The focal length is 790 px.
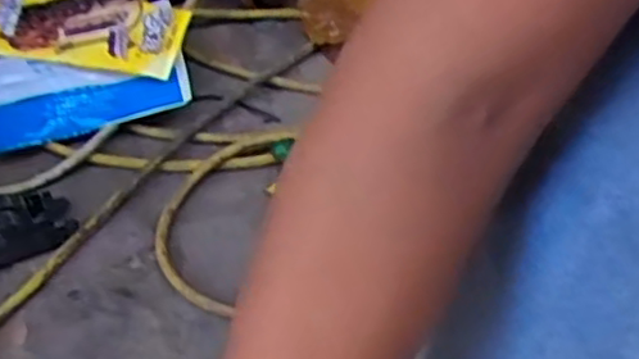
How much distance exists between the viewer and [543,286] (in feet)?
0.945

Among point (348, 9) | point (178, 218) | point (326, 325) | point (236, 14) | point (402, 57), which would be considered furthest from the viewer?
point (236, 14)

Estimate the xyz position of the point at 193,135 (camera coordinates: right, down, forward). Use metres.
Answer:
(-0.109, -0.038, 0.679)

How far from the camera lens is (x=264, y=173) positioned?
659 mm

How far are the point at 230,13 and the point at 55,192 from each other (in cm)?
26.2

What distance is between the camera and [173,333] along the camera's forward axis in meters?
0.564

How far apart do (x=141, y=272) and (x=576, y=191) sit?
1.306 ft

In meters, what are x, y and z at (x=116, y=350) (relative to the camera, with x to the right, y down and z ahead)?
(-0.143, 0.120, 0.547)

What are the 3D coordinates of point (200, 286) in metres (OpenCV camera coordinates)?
(-0.089, 0.080, 0.586)

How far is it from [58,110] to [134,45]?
3.40 inches

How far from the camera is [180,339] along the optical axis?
1.847ft

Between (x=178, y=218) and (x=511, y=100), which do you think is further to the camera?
(x=178, y=218)

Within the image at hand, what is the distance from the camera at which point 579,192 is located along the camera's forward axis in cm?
27.6

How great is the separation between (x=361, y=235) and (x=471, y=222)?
41 millimetres

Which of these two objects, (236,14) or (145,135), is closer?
(145,135)

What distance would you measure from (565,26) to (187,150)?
0.476 meters

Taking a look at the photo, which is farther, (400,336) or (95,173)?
(95,173)

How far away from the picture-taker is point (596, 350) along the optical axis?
0.275 metres

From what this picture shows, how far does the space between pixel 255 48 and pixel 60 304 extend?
329mm

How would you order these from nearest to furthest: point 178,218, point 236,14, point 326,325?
1. point 326,325
2. point 178,218
3. point 236,14

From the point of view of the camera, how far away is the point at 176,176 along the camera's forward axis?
65.0cm

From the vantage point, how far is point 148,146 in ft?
2.222

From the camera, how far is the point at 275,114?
2.313 feet
